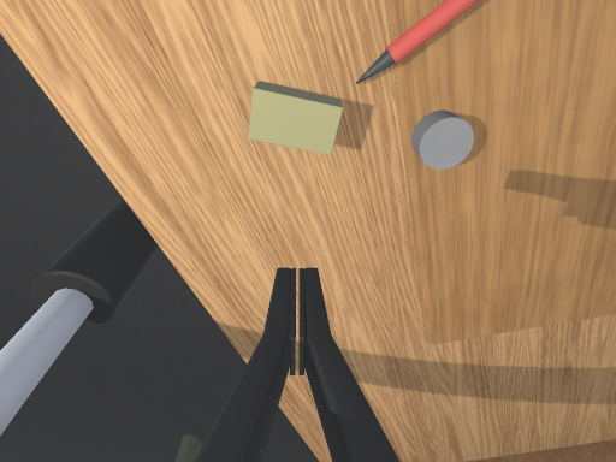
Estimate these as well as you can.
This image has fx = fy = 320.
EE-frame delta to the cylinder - Right: 0.12 m; up: 0.01 m; forward: 0.17 m.
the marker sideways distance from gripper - Right: 0.09 m.
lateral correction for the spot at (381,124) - Right.
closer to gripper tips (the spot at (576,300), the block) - The block.
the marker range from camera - 0.24 m.
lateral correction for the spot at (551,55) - Right.
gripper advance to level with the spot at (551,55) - 0.19 m.
